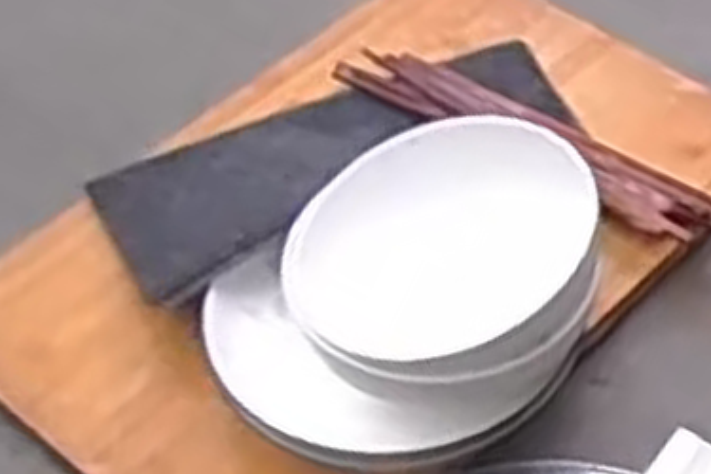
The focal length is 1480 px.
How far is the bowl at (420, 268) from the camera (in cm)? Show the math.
Opposite edges: (282, 252), (597, 252)
Actual size ≈ 16.1 cm
Size in the image = 597 - 282 = 315 px
Distance from the camera = focal length · actual size / size in the image = 1480 · 16.1 / 315 = 75.6 cm
